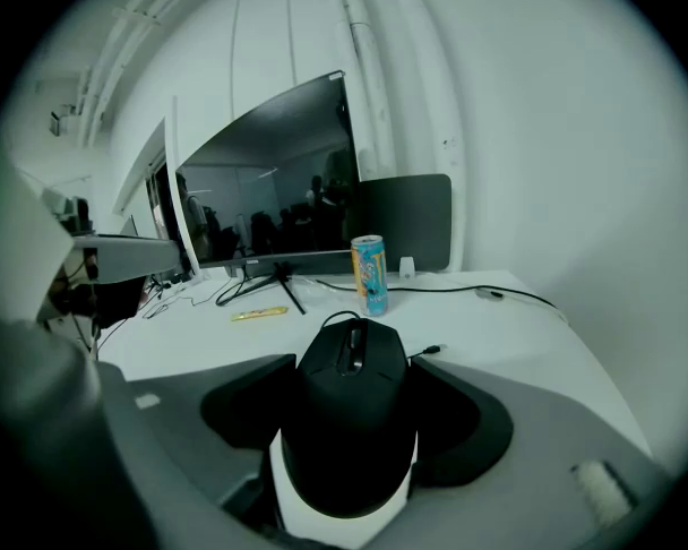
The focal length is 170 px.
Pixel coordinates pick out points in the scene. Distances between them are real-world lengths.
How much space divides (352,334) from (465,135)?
1.850 ft

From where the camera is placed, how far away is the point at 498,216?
0.379 metres

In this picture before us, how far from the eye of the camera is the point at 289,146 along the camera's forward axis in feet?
0.919

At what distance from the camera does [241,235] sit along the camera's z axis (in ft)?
1.337

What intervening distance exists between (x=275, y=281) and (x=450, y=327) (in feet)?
1.608

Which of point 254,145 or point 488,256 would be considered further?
point 488,256

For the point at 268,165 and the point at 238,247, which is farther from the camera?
the point at 238,247

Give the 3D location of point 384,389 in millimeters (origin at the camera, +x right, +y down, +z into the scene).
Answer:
(22, 64, 84)

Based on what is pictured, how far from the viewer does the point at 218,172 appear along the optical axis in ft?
1.138

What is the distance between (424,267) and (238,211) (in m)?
0.499

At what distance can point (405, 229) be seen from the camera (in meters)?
0.391

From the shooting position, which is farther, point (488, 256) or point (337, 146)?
point (488, 256)

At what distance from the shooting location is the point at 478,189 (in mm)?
370

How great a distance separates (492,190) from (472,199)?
0.232 ft

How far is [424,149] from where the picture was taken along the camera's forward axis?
38.6cm

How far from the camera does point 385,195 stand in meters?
0.369

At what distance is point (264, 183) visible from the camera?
12.94 inches

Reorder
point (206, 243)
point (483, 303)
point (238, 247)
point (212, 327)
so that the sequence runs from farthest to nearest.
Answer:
1. point (206, 243)
2. point (238, 247)
3. point (212, 327)
4. point (483, 303)

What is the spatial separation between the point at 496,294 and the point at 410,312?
0.665ft

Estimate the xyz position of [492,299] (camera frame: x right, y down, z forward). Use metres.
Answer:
(0.313, 0.052, 0.289)

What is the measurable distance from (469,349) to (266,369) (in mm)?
266

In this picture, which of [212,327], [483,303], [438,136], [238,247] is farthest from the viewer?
[238,247]

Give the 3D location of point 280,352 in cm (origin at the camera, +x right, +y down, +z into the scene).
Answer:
(-11.0, 13.3, 27.2)
